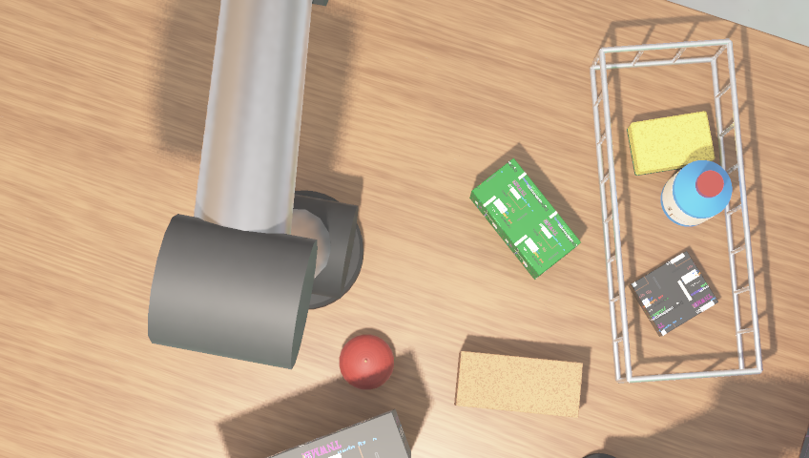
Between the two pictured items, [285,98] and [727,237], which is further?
[727,237]

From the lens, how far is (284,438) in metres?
1.842

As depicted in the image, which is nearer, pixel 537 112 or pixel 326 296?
pixel 326 296

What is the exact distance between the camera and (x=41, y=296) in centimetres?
186.2

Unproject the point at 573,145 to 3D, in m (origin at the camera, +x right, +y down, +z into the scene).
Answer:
(0.208, -0.103, 1.878)

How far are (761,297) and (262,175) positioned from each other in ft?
2.664

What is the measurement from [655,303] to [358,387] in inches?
14.58

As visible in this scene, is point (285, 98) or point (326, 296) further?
point (326, 296)

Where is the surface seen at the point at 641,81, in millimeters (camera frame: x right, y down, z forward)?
(293, -182, 1886)

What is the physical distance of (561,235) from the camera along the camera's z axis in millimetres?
1796

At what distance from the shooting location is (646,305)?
183.0 centimetres

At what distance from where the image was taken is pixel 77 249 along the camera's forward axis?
186.8 centimetres

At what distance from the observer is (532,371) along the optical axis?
1.763 meters

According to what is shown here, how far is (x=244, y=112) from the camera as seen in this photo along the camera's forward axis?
4.271 ft

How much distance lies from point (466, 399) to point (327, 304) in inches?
8.39

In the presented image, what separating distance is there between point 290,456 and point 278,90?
0.421m

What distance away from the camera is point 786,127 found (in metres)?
1.879
